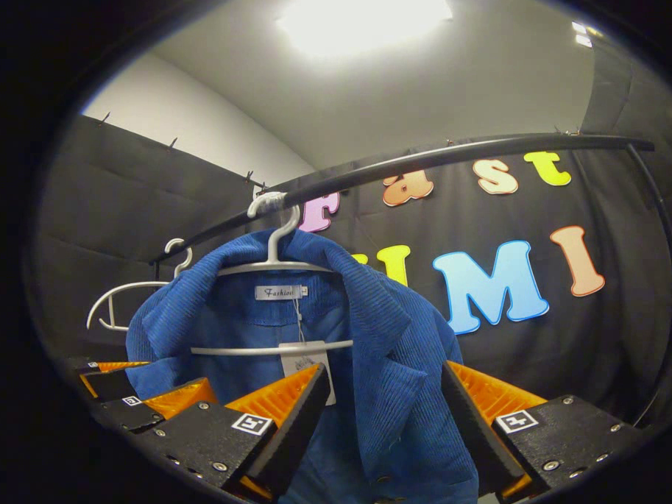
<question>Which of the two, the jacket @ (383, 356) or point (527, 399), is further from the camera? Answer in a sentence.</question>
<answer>The jacket @ (383, 356) is the farther one.</answer>
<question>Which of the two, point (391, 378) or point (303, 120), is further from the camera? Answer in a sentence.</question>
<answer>Point (303, 120) is the farther one.</answer>
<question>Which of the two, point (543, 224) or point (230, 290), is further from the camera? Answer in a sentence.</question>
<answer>Point (543, 224) is the farther one.</answer>
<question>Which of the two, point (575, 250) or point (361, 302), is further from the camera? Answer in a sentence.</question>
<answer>Point (575, 250) is the farther one.</answer>
